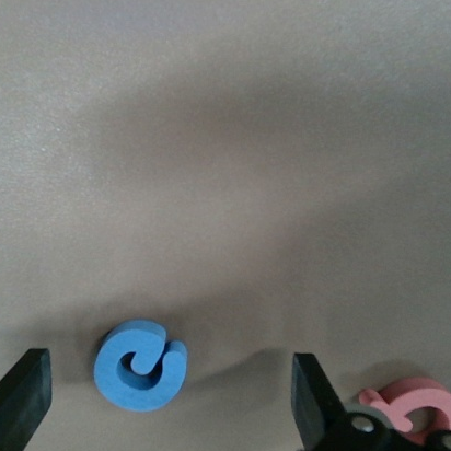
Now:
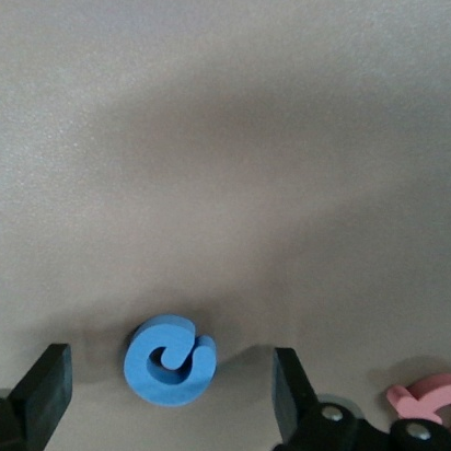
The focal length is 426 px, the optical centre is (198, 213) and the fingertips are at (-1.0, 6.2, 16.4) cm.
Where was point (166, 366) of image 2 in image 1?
[136, 371]
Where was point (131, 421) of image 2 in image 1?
[103, 426]
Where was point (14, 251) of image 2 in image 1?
out of view
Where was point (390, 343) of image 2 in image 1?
[362, 346]
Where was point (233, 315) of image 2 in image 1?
[204, 320]
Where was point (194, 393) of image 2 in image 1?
[165, 398]
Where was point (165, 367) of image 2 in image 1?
[135, 372]
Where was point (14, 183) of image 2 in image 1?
out of view
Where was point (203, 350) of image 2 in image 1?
[173, 355]
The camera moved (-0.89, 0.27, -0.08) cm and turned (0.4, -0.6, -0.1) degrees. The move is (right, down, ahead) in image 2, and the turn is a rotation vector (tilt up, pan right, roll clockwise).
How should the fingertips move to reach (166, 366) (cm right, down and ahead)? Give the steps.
In image 1: (136, 371)
Lens distortion: small
Corrected for the turn = (136, 371) rotated by (-0.4, 0.6, 0.1) degrees = (140, 374)
Disparity in x = 140 − 166 = -26 px
Pixels from centre = 140 − 198 = -58 px
Depth = (focal length × move right − pixels from centre × move ahead) / disparity = (426 × (-0.89) − (-58) × (-0.08)) / (-26) = (-379.14 − 4.64) / (-26) = -383.78 / (-26) = 14.8 cm
Right of the camera = (x − centre x) × depth / focal length = (166 − 198) × 14.8 / 426 = -1.1 cm
Down from the camera = (y − centre y) × depth / focal length = (366 − 213) × 14.8 / 426 = 5.3 cm
From the fingertips = (right, down, depth) − fingertips = (-1.1, 5.3, 14.8) − (-1.0, 6.2, 16.4) = (-0.1, -0.9, -1.6) cm
If I closed now, would that point be between the fingertips? maybe
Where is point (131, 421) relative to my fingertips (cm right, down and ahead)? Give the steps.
In image 1: (103, 426)
Lens distortion: small
Corrected for the turn = (103, 426) rotated by (-0.4, 0.6, 0.1) degrees = (107, 429)
Disparity in x = 107 − 131 = -24 px
Pixels from centre = 107 − 198 = -91 px
Depth = (focal length × move right − pixels from centre × move ahead) / disparity = (426 × (-0.89) − (-91) × (-0.08)) / (-24) = (-379.14 − 7.28) / (-24) = -386.42 / (-24) = 16.1 cm
Right of the camera = (x − centre x) × depth / focal length = (131 − 198) × 16.1 / 426 = -2.5 cm
Down from the camera = (y − centre y) × depth / focal length = (421 − 213) × 16.1 / 426 = 7.9 cm
From the fingertips = (right, down, depth) − fingertips = (-2.5, 7.9, 16.1) − (-1.0, 6.2, 16.4) = (-1.5, 1.7, -0.3) cm
If I closed now, would that point be between the fingertips? maybe
